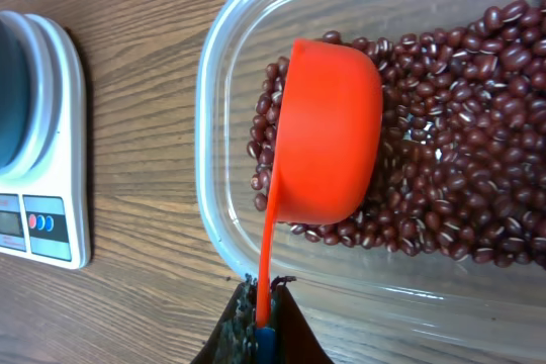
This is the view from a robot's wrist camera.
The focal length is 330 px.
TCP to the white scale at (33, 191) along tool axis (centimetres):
18.1
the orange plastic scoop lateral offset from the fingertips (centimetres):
1.7 right
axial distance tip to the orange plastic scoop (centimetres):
2.2
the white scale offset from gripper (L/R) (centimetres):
20.8 left
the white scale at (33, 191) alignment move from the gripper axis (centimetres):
20.8 left; 5.6 down
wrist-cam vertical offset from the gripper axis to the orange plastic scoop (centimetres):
5.3 up
